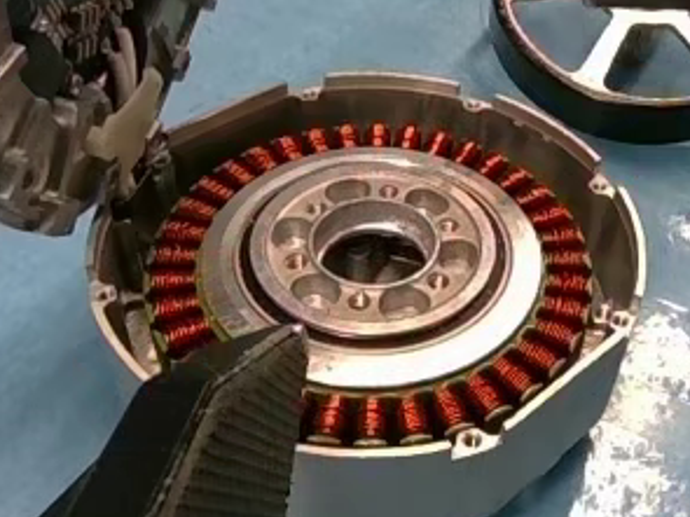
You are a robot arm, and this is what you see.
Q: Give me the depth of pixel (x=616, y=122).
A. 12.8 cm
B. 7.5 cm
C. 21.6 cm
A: C
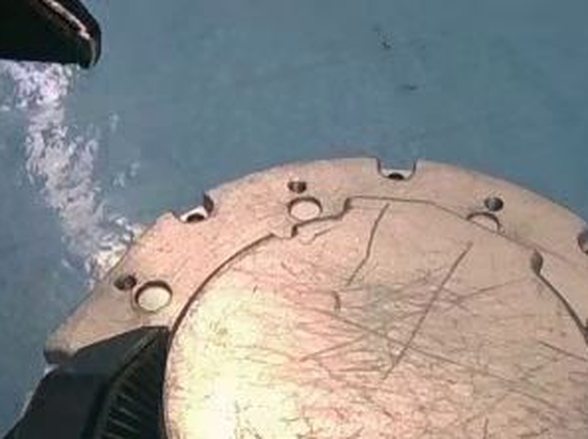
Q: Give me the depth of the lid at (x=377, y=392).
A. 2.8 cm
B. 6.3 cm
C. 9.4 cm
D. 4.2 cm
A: C
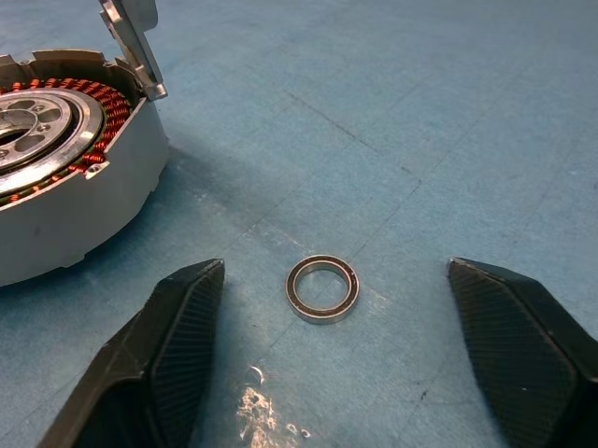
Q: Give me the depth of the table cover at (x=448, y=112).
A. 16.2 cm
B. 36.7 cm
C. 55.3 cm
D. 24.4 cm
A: A
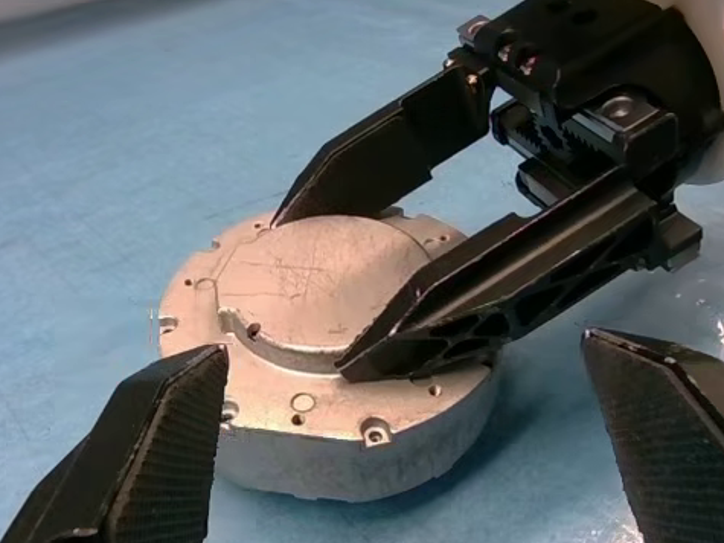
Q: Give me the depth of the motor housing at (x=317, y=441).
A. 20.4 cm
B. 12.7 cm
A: B
